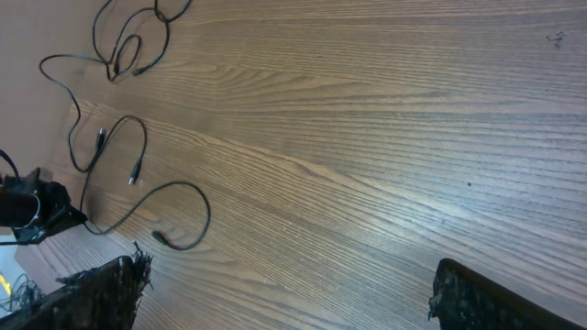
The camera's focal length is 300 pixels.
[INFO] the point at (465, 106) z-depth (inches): 12.7
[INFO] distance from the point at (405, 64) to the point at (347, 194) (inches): 6.9
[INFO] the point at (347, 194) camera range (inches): 14.4
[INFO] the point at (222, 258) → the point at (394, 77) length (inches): 13.5
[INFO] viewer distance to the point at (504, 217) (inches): 11.3
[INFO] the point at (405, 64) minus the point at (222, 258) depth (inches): -2.7
